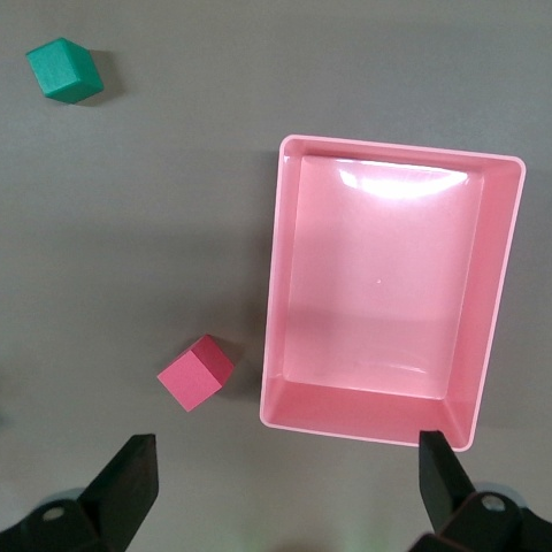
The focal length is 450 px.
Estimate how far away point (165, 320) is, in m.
0.599
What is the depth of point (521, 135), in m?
0.510
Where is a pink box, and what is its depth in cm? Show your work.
Pixel: (498, 289)
Edges: (269, 281), (498, 305)
Span in pixels = sqrt((498 - 269)^2 + (305 - 281)^2) = 230 px
Real span: about 24.1 cm
Distance from the camera = focal length * real span / span in pixels = 450 * 24.1 / 230 = 47.2 cm
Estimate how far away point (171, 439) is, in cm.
63.7
